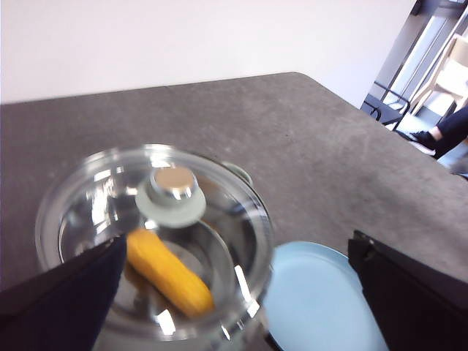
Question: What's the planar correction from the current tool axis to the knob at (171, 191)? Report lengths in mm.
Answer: Left: 64mm, down: 53mm.

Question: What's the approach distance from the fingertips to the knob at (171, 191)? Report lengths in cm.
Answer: 17.5cm.

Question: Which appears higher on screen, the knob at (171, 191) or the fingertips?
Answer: The knob at (171, 191).

